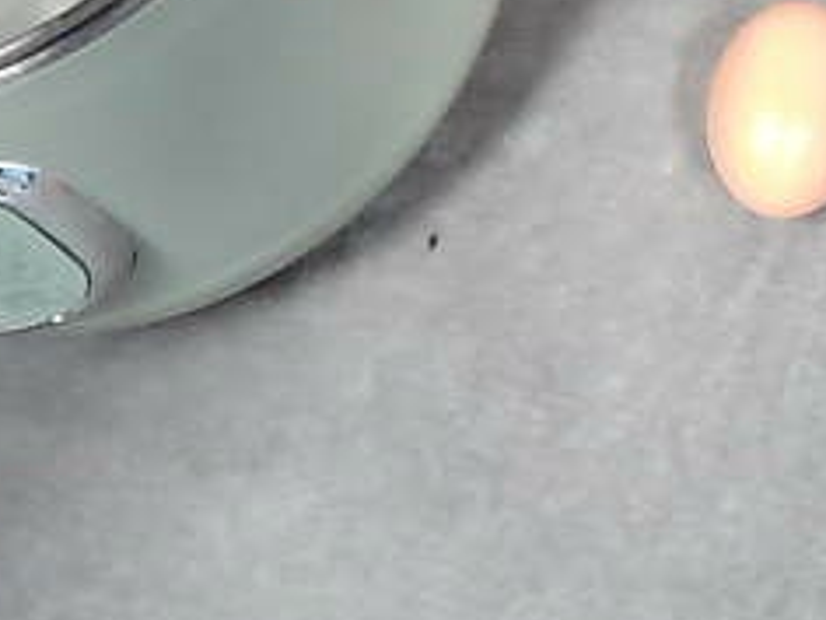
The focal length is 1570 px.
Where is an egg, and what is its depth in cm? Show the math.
Location: (796, 75)
Opposite edges: (792, 5), (792, 215)
Size in pixels = 215 − 5 = 210 px
Real size ≈ 5.5 cm
Distance from the camera = focal length × real size / size in pixels = 1570 × 5.5 / 210 = 41.1 cm
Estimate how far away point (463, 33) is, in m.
0.425
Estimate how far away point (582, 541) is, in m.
0.393
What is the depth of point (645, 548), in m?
0.388
